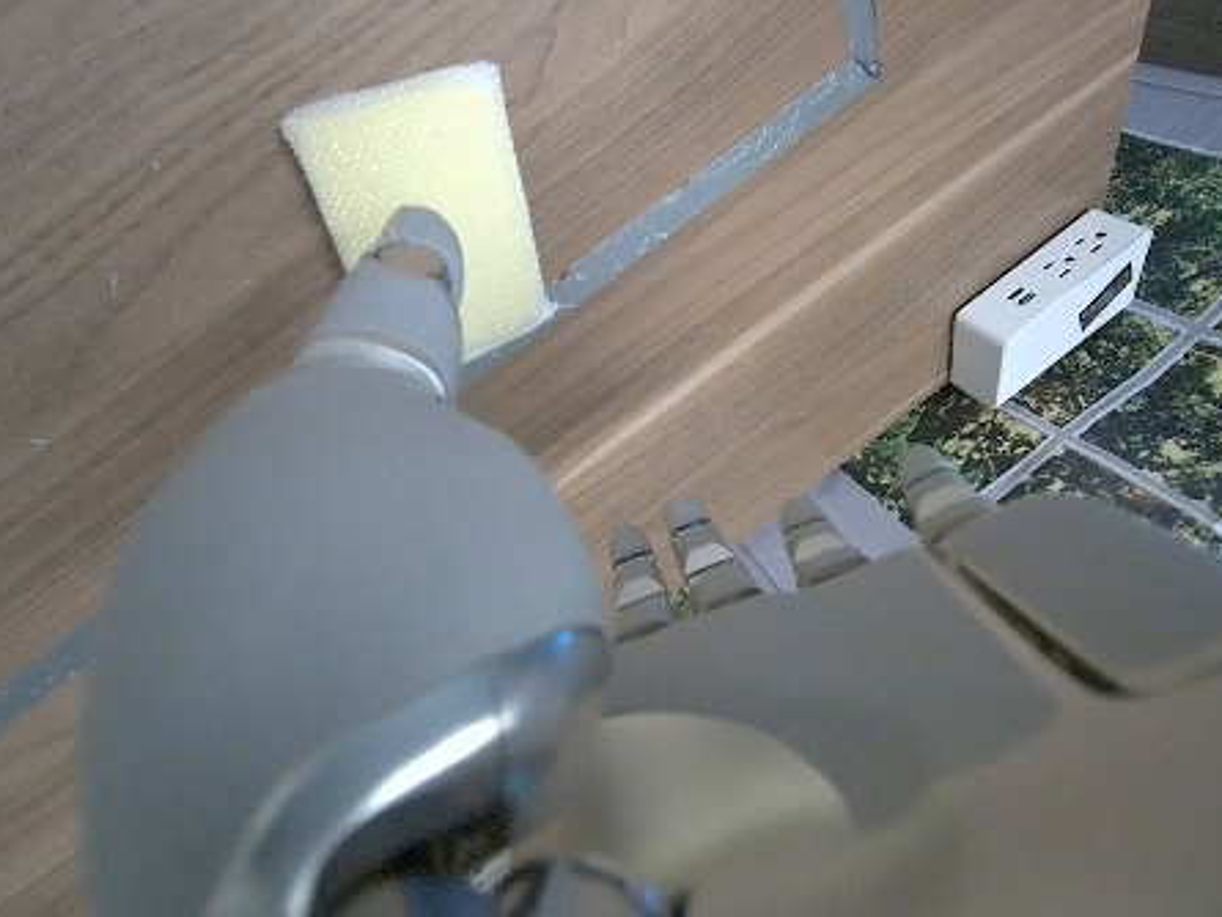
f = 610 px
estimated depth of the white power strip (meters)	0.435
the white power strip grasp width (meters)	0.077
